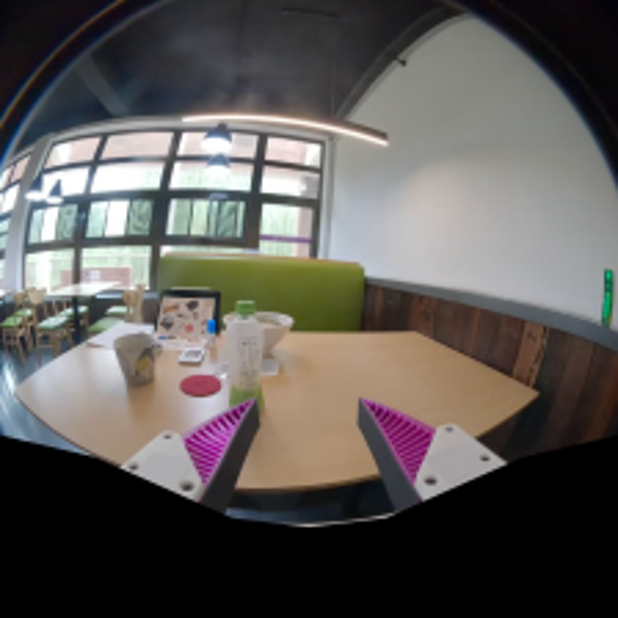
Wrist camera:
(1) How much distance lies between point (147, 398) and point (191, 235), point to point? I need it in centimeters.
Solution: 299.8 centimeters
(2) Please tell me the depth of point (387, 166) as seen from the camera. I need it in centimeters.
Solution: 165.5 centimeters
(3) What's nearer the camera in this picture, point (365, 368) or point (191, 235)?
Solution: point (365, 368)
